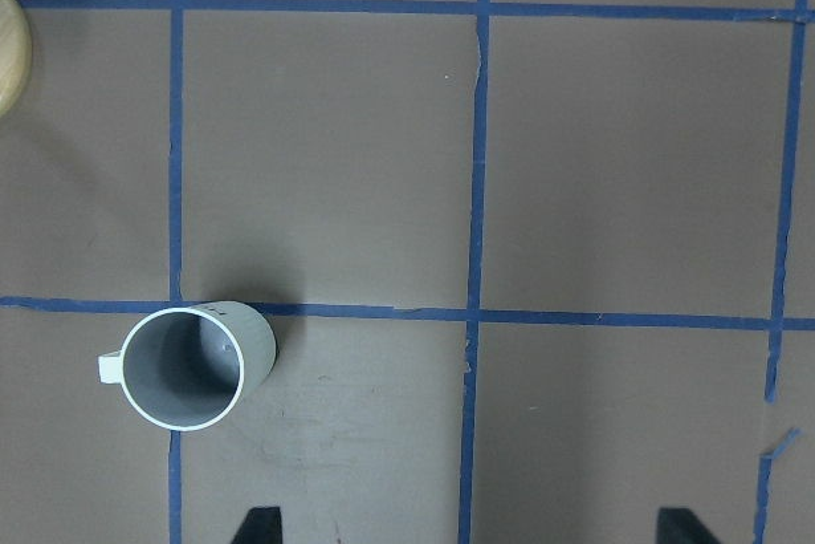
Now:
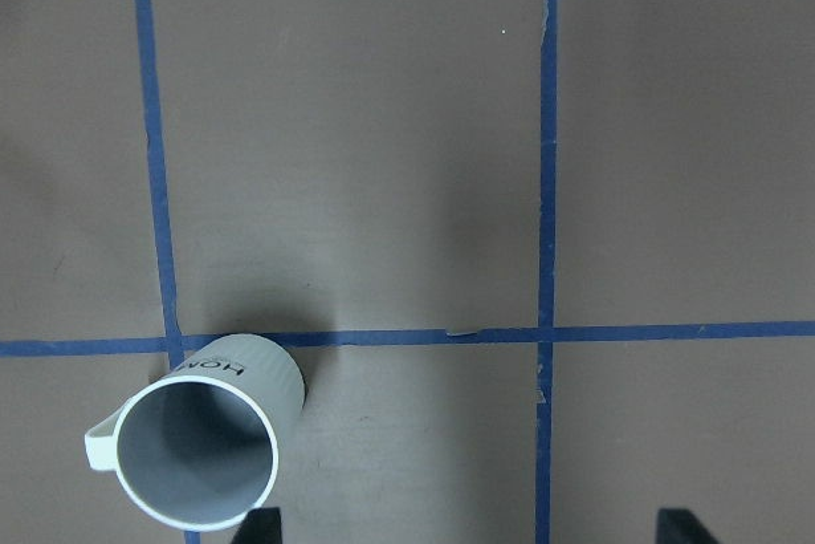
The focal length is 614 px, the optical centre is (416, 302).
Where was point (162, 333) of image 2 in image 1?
[167, 298]
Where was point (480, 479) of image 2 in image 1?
[416, 435]
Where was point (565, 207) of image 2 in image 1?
[490, 213]
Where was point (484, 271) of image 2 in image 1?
[425, 261]
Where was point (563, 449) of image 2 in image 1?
[486, 413]
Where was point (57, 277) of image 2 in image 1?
[90, 249]
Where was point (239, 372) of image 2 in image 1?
[222, 313]
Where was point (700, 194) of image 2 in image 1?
[597, 208]
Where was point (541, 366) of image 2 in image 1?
[468, 341]
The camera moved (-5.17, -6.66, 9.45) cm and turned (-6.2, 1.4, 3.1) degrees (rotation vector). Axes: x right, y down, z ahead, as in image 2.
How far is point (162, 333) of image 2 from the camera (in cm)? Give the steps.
In image 1: (167, 298)
Lens distortion: small
Without the rotation = (167, 298) rotated by (6.2, -1.4, -3.1) degrees = (146, 245)
Parallax in y = 245 − 333 = -88 px
Pixels from centre = 245 − 302 = -57 px
Depth = (focal length × move down − pixels from centre × move ahead) ÷ parallax = (614 × (-6.66) − (-57) × 9.45) ÷ (-88) = (-4089.24 − (-538.65)) ÷ (-88) = -3550.59 ÷ (-88) = 40.3 cm
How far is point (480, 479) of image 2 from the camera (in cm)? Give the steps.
In image 1: (416, 435)
Lens distortion: small
Without the rotation = (416, 435) rotated by (6.2, -1.4, -3.1) degrees = (406, 367)
Parallax in y = 367 − 479 = -112 px
Pixels from centre = 367 − 302 = 65 px
Depth = (focal length × move down − pixels from centre × move ahead) ÷ parallax = (614 × (-6.66) − 65 × 9.45) ÷ (-112) = (-4089.24 − 614.25) ÷ (-112) = -4703.49 ÷ (-112) = 42.0 cm
